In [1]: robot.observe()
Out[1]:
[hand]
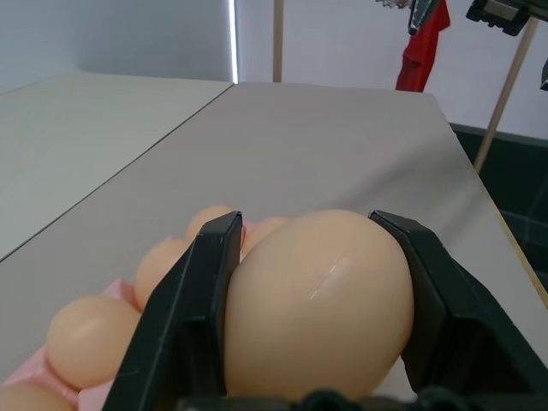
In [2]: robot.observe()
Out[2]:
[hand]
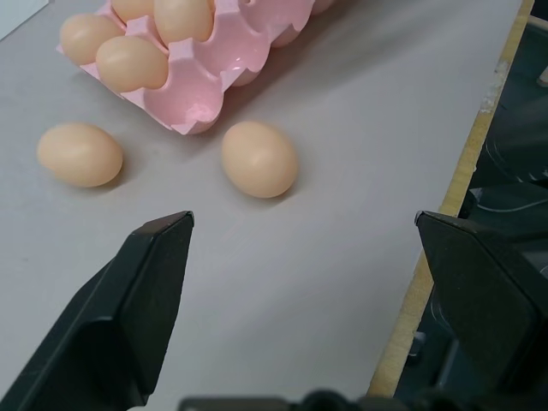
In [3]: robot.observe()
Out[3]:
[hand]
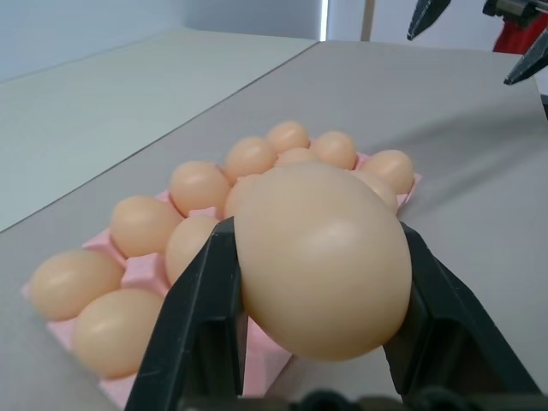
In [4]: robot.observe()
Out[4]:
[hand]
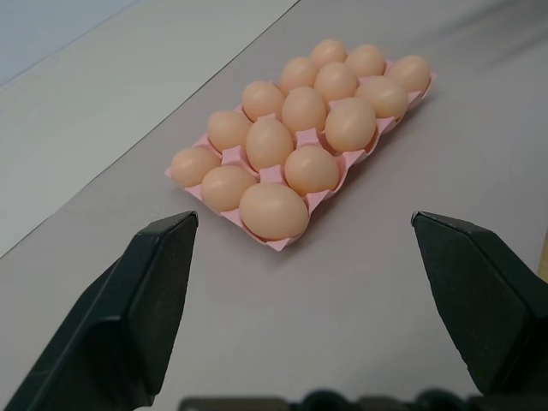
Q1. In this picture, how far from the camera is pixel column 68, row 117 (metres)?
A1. about 0.449 m

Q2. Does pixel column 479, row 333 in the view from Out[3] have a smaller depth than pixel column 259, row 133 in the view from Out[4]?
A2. yes

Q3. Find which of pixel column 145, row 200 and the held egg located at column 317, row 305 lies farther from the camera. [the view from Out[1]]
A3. pixel column 145, row 200

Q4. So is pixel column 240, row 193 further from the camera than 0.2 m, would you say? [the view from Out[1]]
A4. yes

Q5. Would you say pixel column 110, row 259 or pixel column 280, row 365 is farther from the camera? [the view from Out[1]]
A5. pixel column 110, row 259

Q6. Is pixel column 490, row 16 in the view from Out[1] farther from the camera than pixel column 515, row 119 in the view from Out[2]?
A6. no

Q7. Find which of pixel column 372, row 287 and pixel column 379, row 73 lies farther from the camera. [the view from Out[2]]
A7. pixel column 379, row 73

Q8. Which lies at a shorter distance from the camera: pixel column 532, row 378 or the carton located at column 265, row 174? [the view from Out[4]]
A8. pixel column 532, row 378

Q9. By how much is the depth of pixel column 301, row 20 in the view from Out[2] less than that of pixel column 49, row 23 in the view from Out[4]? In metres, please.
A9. 0.376 m

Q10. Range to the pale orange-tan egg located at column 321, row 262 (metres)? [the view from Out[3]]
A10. about 0.063 m

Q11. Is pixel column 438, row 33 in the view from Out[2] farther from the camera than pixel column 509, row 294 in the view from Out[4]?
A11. yes

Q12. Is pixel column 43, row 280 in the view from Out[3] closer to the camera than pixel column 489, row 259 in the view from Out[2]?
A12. no

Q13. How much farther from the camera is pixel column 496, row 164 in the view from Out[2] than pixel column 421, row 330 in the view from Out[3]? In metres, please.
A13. 0.400 m

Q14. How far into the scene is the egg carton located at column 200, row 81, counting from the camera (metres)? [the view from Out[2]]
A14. about 0.219 m

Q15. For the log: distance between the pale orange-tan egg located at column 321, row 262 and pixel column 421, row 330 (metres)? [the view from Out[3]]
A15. about 0.023 m

